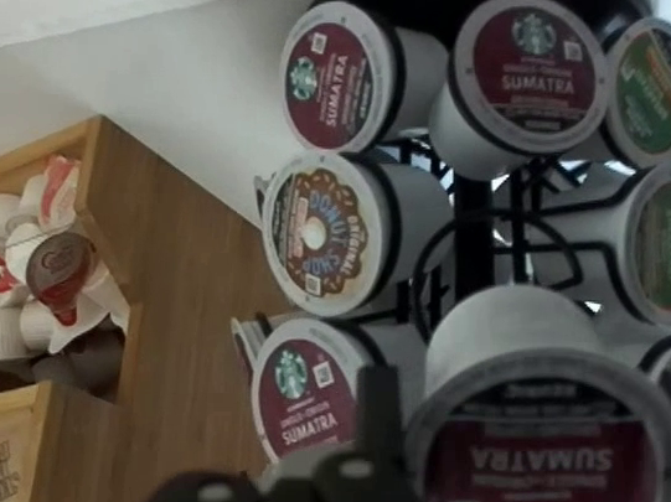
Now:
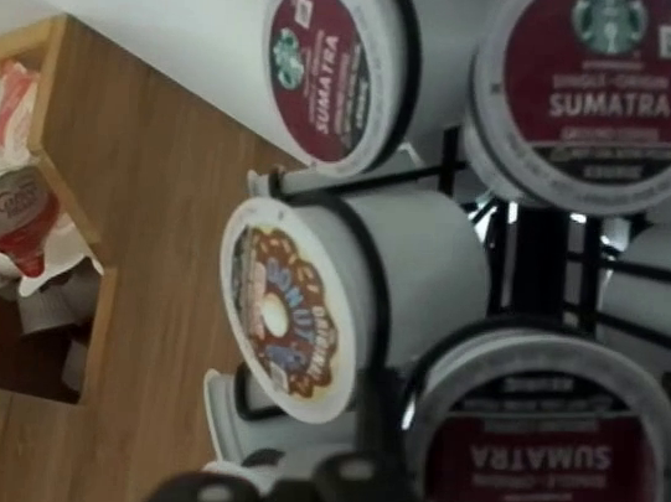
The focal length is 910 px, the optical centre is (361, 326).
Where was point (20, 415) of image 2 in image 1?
[76, 404]
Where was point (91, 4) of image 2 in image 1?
[120, 106]
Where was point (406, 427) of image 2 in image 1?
moved
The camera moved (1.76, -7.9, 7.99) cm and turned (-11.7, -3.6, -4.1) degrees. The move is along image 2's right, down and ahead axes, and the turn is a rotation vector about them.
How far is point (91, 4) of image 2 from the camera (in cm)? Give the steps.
Same point in image 1: (120, 106)
Lens distortion: small
Corrected for the turn = (120, 106) rotated by (11.7, 3.6, 4.1) degrees = (189, -115)
Disparity in y = -115 - 4 = -119 px
Pixels from centre = -115 - 326 = -441 px
Depth = (focal length * move down - pixels from centre * move ahead) / disparity = (910 * (-7.9) - (-441) * 7.99) / (-119) = (-7189 - (-3523.59)) / (-119) = -3665.41 / (-119) = 30.8 cm
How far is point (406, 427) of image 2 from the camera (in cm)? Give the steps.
Same point in image 1: it moved, so can't triangulate
Depth by eye ~ 14.6 cm
